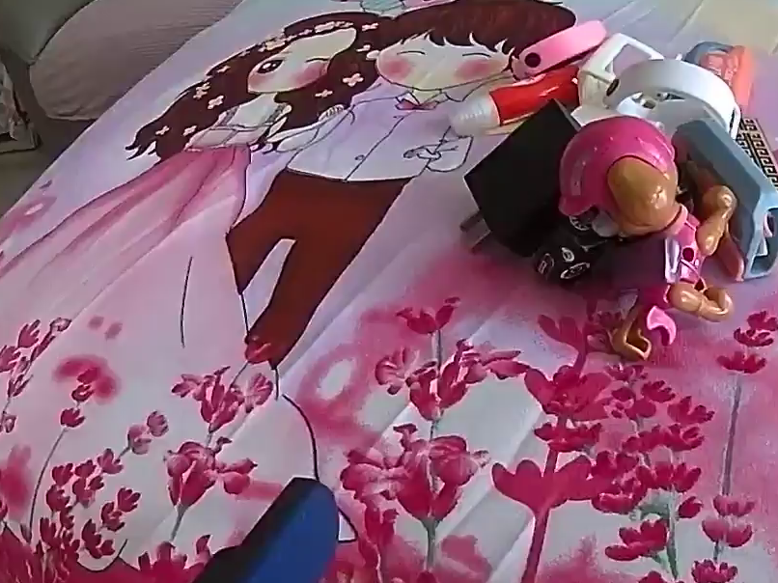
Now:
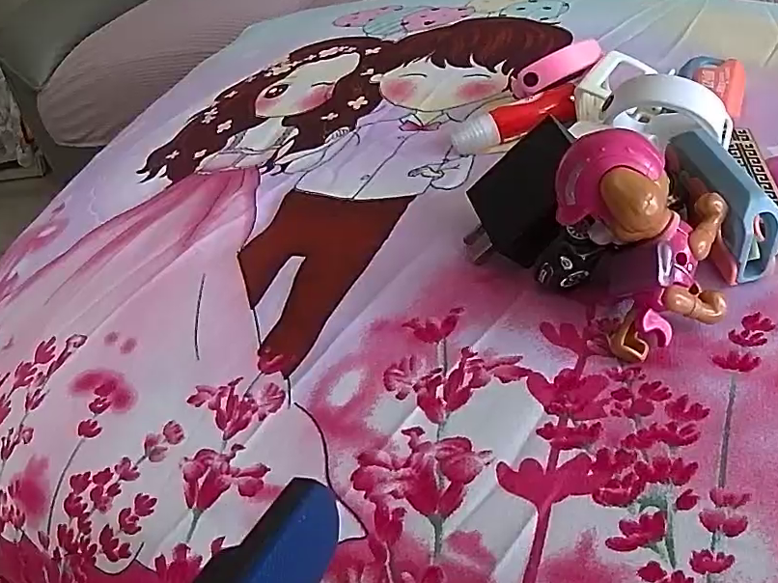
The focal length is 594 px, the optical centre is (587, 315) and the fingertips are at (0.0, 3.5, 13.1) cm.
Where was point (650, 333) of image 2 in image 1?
[654, 330]
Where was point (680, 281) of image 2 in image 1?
[686, 277]
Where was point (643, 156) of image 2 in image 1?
[653, 147]
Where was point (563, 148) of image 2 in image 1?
[567, 134]
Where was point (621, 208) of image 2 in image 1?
[628, 200]
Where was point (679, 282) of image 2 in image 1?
[685, 278]
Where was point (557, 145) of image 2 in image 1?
[561, 130]
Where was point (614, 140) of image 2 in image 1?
[622, 129]
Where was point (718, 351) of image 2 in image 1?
[723, 351]
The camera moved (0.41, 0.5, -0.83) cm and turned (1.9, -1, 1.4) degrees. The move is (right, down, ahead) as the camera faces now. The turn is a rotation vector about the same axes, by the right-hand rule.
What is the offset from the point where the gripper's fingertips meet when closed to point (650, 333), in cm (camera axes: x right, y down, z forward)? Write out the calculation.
In image 1: (654, 330)
Lens distortion: small
Without the rotation = (654, 330) rotated by (-1.9, 1, -1.4) degrees = (665, 348)
Parallax in x = 665 - 650 = 15 px
Pixels from centre = 665 - 587 = 78 px
Depth = (focal length * move right - pixels from centre * move ahead) / parallax = (594 * 0.41 - 78 * (-0.83)) / 15 = (243.54 - (-64.74)) / 15 = 308.28 / 15 = 20.6 cm
Right of the camera = (x - centre x) * depth / focal length = (650 - 587) * 20.6 / 594 = 2.2 cm
Down from the camera = (y - centre y) * depth / focal length = (333 - 315) * 20.6 / 594 = 0.6 cm
From the fingertips = (right, down, depth) - fingertips = (2.2, 0.6, 20.6) - (0.0, 3.5, 13.1) = (2.2, -2.9, 7.5) cm
Between the fingers? no
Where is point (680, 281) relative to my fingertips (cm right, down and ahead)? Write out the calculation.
In image 1: (686, 277)
Lens distortion: small
Without the rotation = (686, 277) rotated by (-1.9, 1, -1.4) degrees = (696, 294)
Parallax in x = 696 - 680 = 16 px
Pixels from centre = 696 - 587 = 109 px
Depth = (focal length * move right - pixels from centre * move ahead) / parallax = (594 * 0.41 - 109 * (-0.83)) / 16 = (243.54 - (-90.47)) / 16 = 334.01 / 16 = 20.9 cm
Right of the camera = (x - centre x) * depth / focal length = (680 - 587) * 20.9 / 594 = 3.3 cm
Down from the camera = (y - centre y) * depth / focal length = (281 - 315) * 20.9 / 594 = -1.2 cm
From the fingertips = (right, down, depth) - fingertips = (3.3, -1.2, 20.9) - (0.0, 3.5, 13.1) = (3.3, -4.7, 7.8) cm
Between the fingers? no
